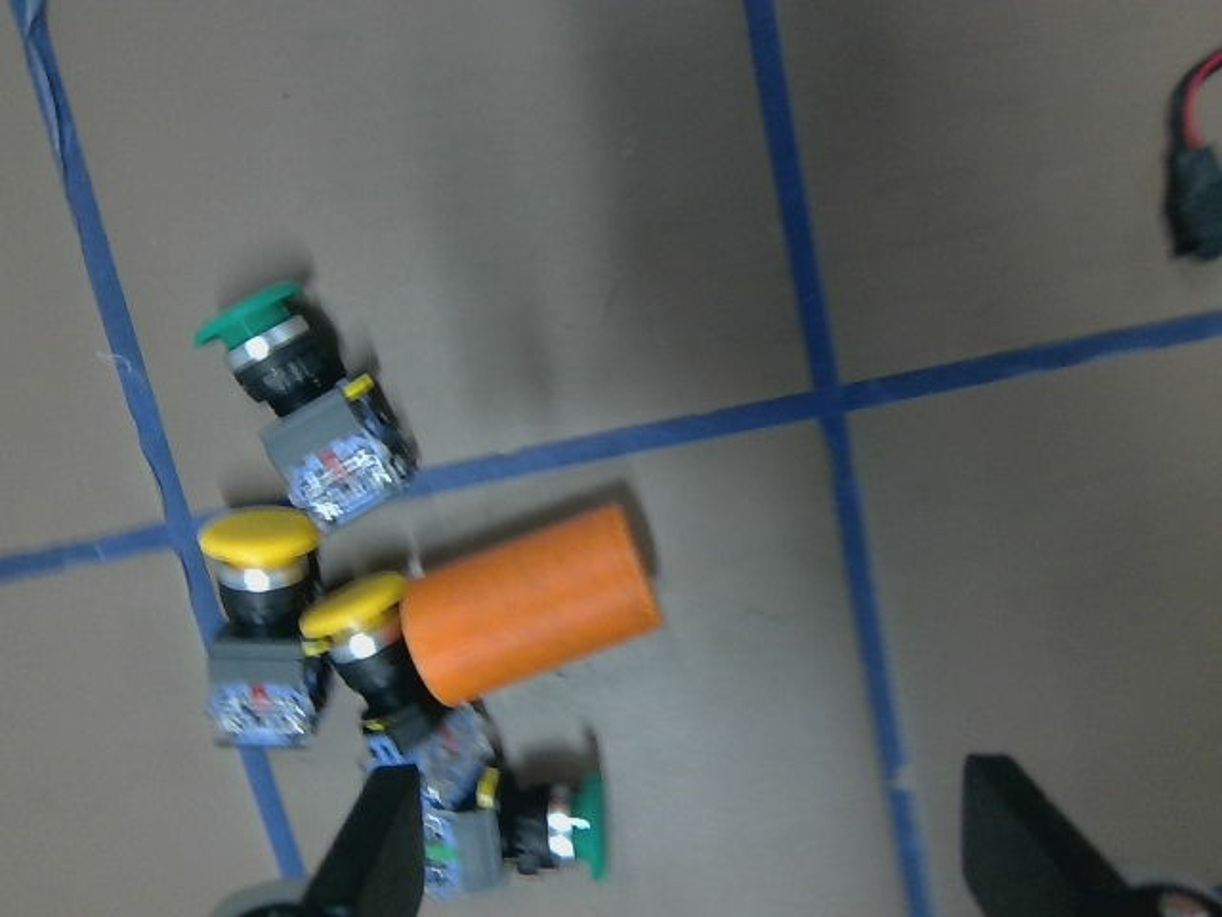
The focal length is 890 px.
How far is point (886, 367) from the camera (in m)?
0.298
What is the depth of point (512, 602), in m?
0.290
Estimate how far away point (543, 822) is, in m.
0.317
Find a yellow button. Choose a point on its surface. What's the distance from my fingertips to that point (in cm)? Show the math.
Where the fingertips would meet: pixel (684, 779), depth ~ 16.0 cm
Yellow button: pixel (260, 535), depth ~ 29.4 cm
Forward = object depth - fingertip depth = 29.4 - 16.0 = 13.4 cm
Right of the fingertips ~ -13.0 cm
Down from the fingertips ~ -3.3 cm
Total distance = sqrt(forward**2 + right**2 + down**2) = sqrt(13.4**2 + (-13.0)**2 + (-3.3)**2) = 19.0 cm
